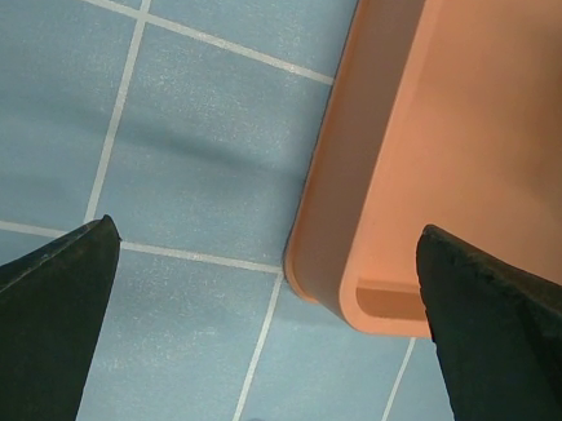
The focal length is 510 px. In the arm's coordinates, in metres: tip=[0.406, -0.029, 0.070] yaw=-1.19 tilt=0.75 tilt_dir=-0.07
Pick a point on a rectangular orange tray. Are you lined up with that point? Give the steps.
Rectangular orange tray: at (473, 124)
Going straight down, the gripper lands at: (215, 193)
Error right in the picture ≈ 0.109 m
Error up in the picture ≈ 0.024 m
Picture right, in the arm's axes = (cos(yaw), sin(yaw)) = (cos(-1.19), sin(-1.19)) = (0.372, -0.928)
Picture up, in the arm's axes = (-sin(yaw), cos(yaw)) = (0.928, 0.372)
Move = error right × picture right + error up × picture up = 0.109 × (0.372, -0.928) + 0.024 × (0.928, 0.372) = (0.063, -0.092) m
Goal = tip + move = (0.406, -0.029) + (0.063, -0.092) = (0.469, -0.121) m
Length of the move = √(0.063² + (-0.092)²) = 0.112 m
Lined up (within 0.02 m)? 0.112 ≥ 0.02, so no
